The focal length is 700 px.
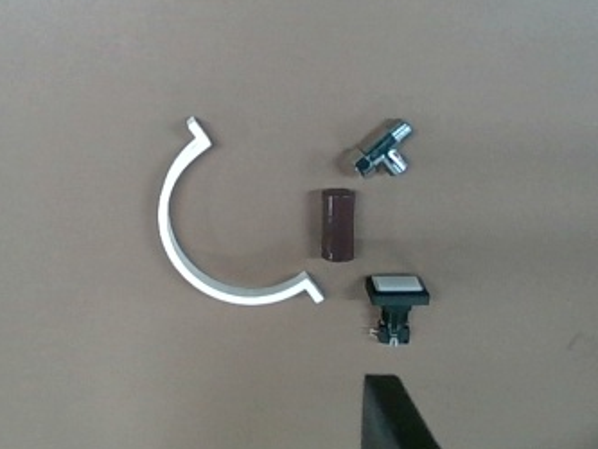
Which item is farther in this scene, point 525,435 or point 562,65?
point 525,435

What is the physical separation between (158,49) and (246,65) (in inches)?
3.09

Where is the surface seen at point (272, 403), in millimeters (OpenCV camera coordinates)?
(-28, 169, 686)

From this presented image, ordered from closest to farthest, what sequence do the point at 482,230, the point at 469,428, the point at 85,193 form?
the point at 85,193 < the point at 482,230 < the point at 469,428

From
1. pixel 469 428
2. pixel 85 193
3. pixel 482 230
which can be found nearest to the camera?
pixel 85 193

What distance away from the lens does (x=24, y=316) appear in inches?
25.10

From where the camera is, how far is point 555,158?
0.652 meters

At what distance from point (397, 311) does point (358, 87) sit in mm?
203

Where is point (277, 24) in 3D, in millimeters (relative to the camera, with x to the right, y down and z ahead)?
(-19, -173, 593)

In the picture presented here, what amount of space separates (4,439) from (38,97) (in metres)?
0.336

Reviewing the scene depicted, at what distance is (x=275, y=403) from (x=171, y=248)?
0.187 meters

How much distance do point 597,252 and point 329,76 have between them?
11.60 inches

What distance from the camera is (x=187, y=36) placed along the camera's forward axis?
1.927ft

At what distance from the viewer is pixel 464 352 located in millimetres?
693

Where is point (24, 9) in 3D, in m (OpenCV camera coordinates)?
(-0.238, -0.186, 0.565)

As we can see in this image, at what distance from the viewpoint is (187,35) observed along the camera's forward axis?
23.10 inches

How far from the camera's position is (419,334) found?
68.3 centimetres

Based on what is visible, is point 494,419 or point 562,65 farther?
point 494,419

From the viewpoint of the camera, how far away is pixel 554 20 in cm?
61.9

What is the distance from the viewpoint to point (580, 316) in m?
0.695

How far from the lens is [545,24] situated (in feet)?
2.031

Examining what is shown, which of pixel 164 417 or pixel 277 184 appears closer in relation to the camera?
pixel 277 184

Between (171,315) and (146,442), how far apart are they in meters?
0.134
